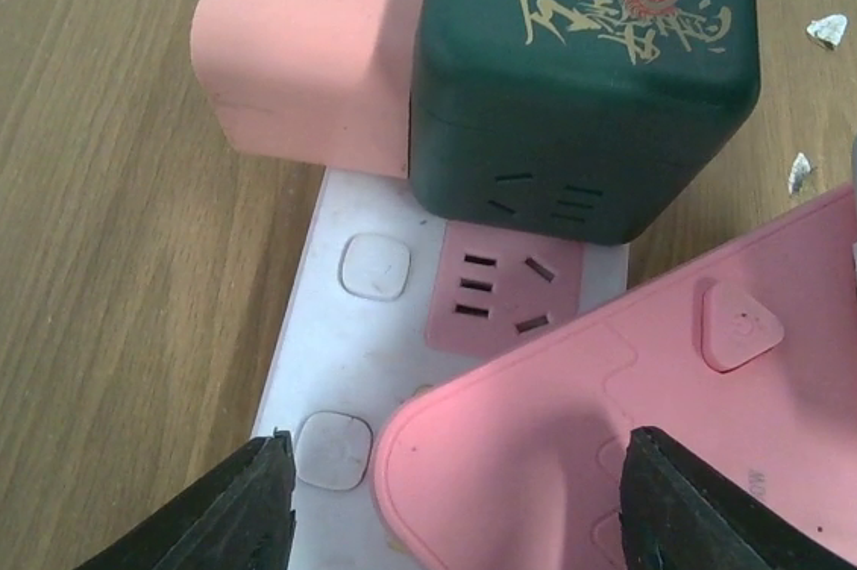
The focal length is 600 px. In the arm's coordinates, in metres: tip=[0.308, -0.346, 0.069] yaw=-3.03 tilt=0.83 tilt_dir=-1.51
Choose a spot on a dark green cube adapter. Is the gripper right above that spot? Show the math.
Dark green cube adapter: pixel (589, 56)
Spot straight below the gripper: (454, 472)
Gap right in the image: about 0.021 m
Gap up in the image: about 0.059 m
Image right, in the arm's axes = (cos(yaw), sin(yaw)) = (cos(-3.03), sin(-3.03)) = (-0.994, -0.111)
Image up, in the arm's axes = (-sin(yaw), cos(yaw)) = (0.111, -0.994)
Move = gap right * image right + gap up * image up = 0.021 * (-0.994, -0.111) + 0.059 * (0.111, -0.994) = (-0.014, -0.061) m
Goal = tip + move = (0.308, -0.346) + (-0.014, -0.061) = (0.294, -0.407) m
Distance to move = sqrt((-0.014)^2 + (-0.061)^2) = 0.063 m
Lined up (within 0.02 m)? 0.063 >= 0.02, so no
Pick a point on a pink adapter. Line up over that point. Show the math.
Pink adapter: pixel (604, 466)
Spot straight below the gripper: (454, 472)
Gap right in the image: about 0.025 m
Gap up in the image: about 0.001 m
Image right, in the arm's axes = (cos(yaw), sin(yaw)) = (cos(-3.03), sin(-3.03)) = (-0.994, -0.111)
Image up, in the arm's axes = (-sin(yaw), cos(yaw)) = (0.111, -0.994)
Move = gap right * image right + gap up * image up = 0.025 * (-0.994, -0.111) + 0.001 * (0.111, -0.994) = (-0.025, -0.004) m
Goal = tip + move = (0.308, -0.346) + (-0.025, -0.004) = (0.283, -0.350) m
Distance to move = sqrt((-0.025)^2 + (-0.004)^2) = 0.025 m
Lined up already (within 0.02 m)? 0.025 >= 0.02, so no
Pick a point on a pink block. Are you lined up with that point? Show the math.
Pink block: pixel (301, 87)
Spot straight below the gripper: (454, 472)
Gap right in the image: about -0.029 m
Gap up in the image: about 0.069 m
Image right, in the arm's axes = (cos(yaw), sin(yaw)) = (cos(-3.03), sin(-3.03)) = (-0.994, -0.111)
Image up, in the arm's axes = (-sin(yaw), cos(yaw)) = (0.111, -0.994)
Move = gap right * image right + gap up * image up = -0.029 * (-0.994, -0.111) + 0.069 * (0.111, -0.994) = (0.036, -0.065) m
Goal = tip + move = (0.308, -0.346) + (0.036, -0.065) = (0.344, -0.411) m
Distance to move = sqrt(0.036^2 + (-0.065)^2) = 0.074 m
Lined up (within 0.02 m)? 0.074 >= 0.02, so no
